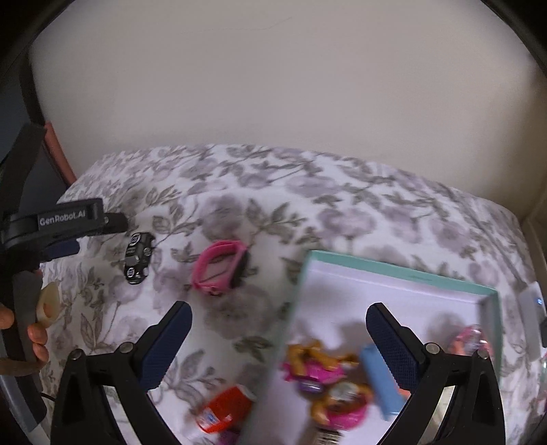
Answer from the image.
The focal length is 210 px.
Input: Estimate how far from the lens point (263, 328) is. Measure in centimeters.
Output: Approximately 18.0 centimeters.
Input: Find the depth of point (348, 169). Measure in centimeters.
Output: It's 30.9 centimeters away.
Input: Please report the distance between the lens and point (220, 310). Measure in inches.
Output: Somewhere near 7.6 inches.
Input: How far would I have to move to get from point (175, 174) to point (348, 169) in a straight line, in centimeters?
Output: It's about 31.0 centimeters.
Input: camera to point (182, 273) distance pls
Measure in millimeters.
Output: 221 millimeters from the camera.
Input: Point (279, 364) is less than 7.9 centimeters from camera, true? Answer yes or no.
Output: no
